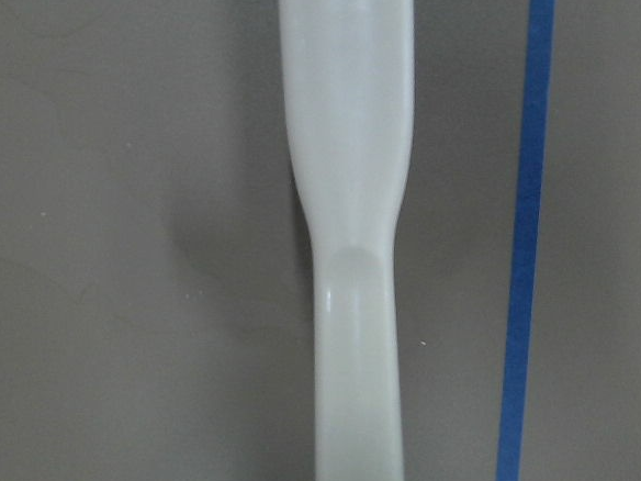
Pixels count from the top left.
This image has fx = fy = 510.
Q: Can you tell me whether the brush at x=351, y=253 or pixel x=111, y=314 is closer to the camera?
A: The brush at x=351, y=253 is the nearer one.
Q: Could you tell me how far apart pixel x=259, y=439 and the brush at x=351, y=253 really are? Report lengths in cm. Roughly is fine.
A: About 13 cm.
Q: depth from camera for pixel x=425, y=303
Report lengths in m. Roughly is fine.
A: Pixel x=425, y=303 sits about 0.22 m away.
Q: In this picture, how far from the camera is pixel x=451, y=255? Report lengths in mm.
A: 216 mm from the camera.
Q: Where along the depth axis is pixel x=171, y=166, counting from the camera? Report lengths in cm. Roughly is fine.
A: 21 cm from the camera.
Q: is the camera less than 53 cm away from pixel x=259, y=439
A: Yep.
